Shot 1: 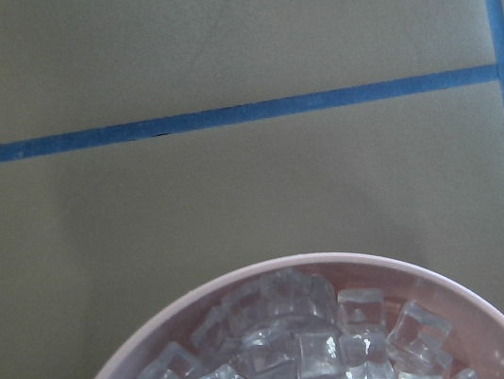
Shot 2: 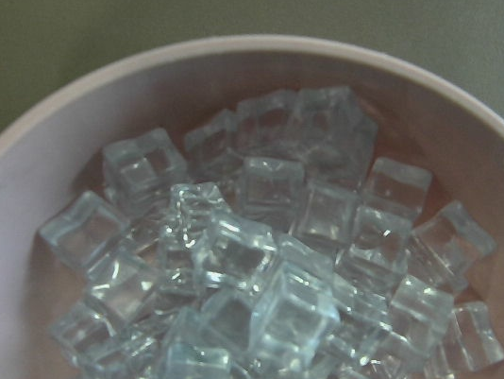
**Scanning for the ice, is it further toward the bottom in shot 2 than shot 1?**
No.

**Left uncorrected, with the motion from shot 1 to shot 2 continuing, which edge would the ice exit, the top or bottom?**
Top.

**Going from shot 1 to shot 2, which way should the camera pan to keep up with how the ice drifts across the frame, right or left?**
Left.

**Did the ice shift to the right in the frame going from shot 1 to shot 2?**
No.

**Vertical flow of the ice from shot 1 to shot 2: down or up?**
Up.

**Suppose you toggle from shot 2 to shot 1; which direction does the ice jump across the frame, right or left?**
Right.

